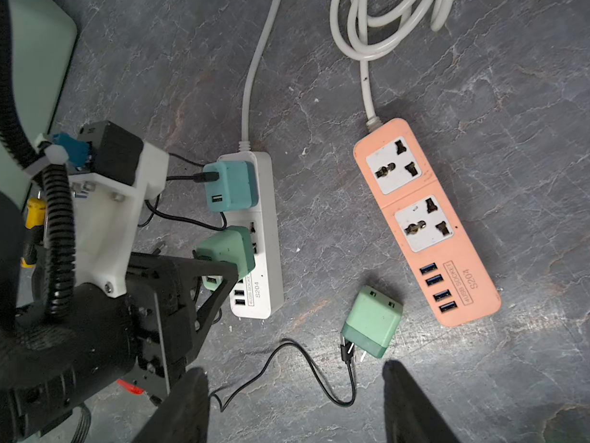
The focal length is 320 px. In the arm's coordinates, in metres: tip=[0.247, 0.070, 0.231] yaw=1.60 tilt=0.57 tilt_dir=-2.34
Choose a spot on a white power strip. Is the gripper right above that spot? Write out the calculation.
White power strip: pixel (256, 297)
Going straight down, the gripper lands at: (391, 255)
Gap right in the picture ≈ -0.129 m
Gap up in the picture ≈ -0.047 m
Picture right, in the arm's axes = (cos(yaw), sin(yaw)) = (cos(1.60), sin(1.60)) = (-0.029, 1.000)
Picture up, in the arm's axes = (-sin(yaw), cos(yaw)) = (-1.000, -0.029)
Move = gap right × picture right + gap up × picture up = -0.129 × (-0.029, 1.000) + (-0.047) × (-1.000, -0.029) = (0.051, -0.128) m
Target = tip + move = (0.247, 0.070) + (0.051, -0.128) = (0.298, -0.058) m
Distance to move = √(0.051² + (-0.128)²) = 0.138 m
Lined up (within 0.02 m)? 0.138 ≥ 0.02, so no
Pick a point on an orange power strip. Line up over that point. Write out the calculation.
Orange power strip: pixel (412, 201)
Going straight down, the gripper lands at: (391, 255)
Gap right in the picture ≈ 0.019 m
Gap up in the picture ≈ 0.048 m
Picture right, in the arm's axes = (cos(yaw), sin(yaw)) = (cos(1.60), sin(1.60)) = (-0.029, 1.000)
Picture up, in the arm's axes = (-sin(yaw), cos(yaw)) = (-1.000, -0.029)
Move = gap right × picture right + gap up × picture up = 0.019 × (-0.029, 1.000) + 0.048 × (-1.000, -0.029) = (-0.049, 0.018) m
Target = tip + move = (0.247, 0.070) + (-0.049, 0.018) = (0.198, 0.088) m
Distance to move = √((-0.049)² + 0.018²) = 0.052 m
Lined up before the move (within 0.02 m)? 0.052 ≥ 0.02, so no
